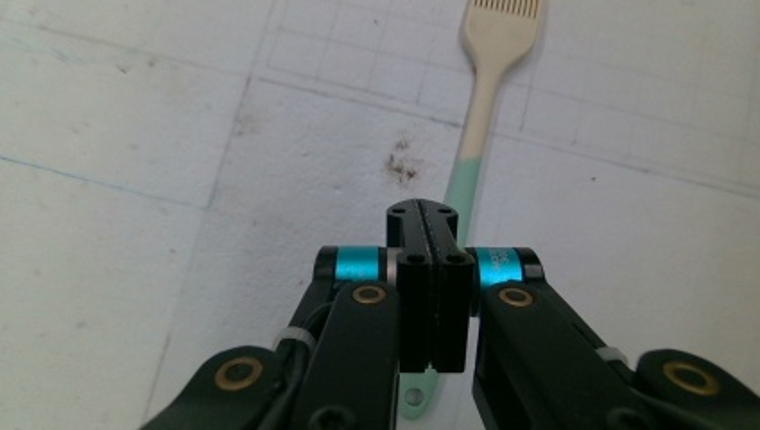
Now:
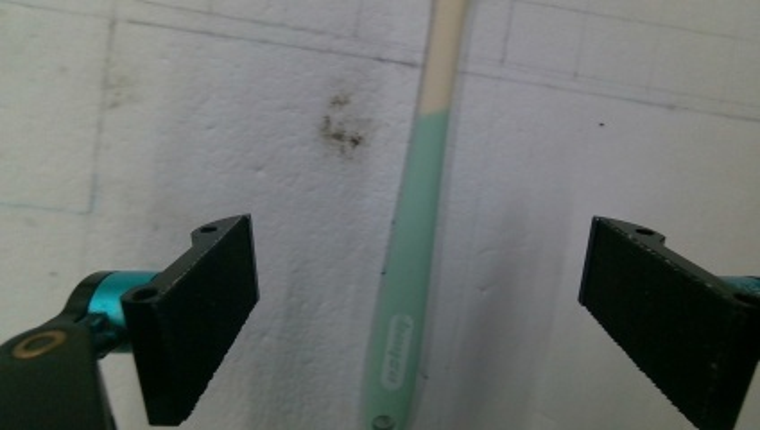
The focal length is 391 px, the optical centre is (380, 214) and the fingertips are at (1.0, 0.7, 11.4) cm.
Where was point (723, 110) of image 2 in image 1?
[684, 176]
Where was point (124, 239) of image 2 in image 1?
[229, 230]
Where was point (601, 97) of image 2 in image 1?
[593, 159]
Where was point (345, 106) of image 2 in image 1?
[405, 149]
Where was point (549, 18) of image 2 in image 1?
[556, 102]
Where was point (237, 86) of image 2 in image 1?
[329, 128]
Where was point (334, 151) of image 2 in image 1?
[394, 180]
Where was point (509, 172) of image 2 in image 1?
[523, 207]
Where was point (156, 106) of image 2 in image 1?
[269, 137]
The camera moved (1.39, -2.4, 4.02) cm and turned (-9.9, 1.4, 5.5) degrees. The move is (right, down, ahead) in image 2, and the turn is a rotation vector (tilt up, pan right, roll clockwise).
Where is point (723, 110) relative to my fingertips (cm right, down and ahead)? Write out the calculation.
Match in image 1: (684, 176)
Lens distortion: small
Without the rotation = (684, 176) rotated by (9.9, -1.4, -5.5) degrees = (672, 78)
Disparity in x = 672 - 723 = -51 px
Pixels from centre = 672 - 380 = 292 px
Depth = (focal length × move right - pixels from centre × move ahead) / disparity = (391 × 1.39 - 292 × 4.02) / (-51) = (543.49 - 1173.84) / (-51) = -630.35 / (-51) = 12.4 cm
Right of the camera = (x - centre x) × depth / focal length = (723 - 380) × 12.4 / 391 = 10.9 cm
Down from the camera = (y - centre y) × depth / focal length = (110 - 214) × 12.4 / 391 = -3.3 cm
From the fingertips = (right, down, depth) - fingertips = (10.9, -3.3, 12.4) - (1.0, 0.7, 11.4) = (9.9, -4.0, 1.0) cm
Would closing now pinch that exact spot? no
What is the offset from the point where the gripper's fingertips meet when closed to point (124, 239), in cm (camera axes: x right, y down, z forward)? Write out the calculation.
Match in image 1: (229, 230)
Lens distortion: small
Without the rotation = (229, 230) rotated by (9.9, -1.4, -5.5) degrees = (216, 177)
Disparity in x = 216 - 124 = 92 px
Pixels from centre = 216 - 380 = -164 px
Depth = (focal length × move right - pixels from centre × move ahead) / disparity = (391 × 1.39 - (-164) × 4.02) / 92 = (543.49 - (-659.28)) / 92 = 1202.77 / 92 = 13.1 cm
Right of the camera = (x - centre x) × depth / focal length = (124 - 380) × 13.1 / 391 = -8.6 cm
Down from the camera = (y - centre y) × depth / focal length = (239 - 214) × 13.1 / 391 = 0.8 cm
From the fingertips = (right, down, depth) - fingertips = (-8.6, 0.8, 13.1) - (1.0, 0.7, 11.4) = (-9.6, 0.1, 1.7) cm
Would closing now pinch that exact spot? no
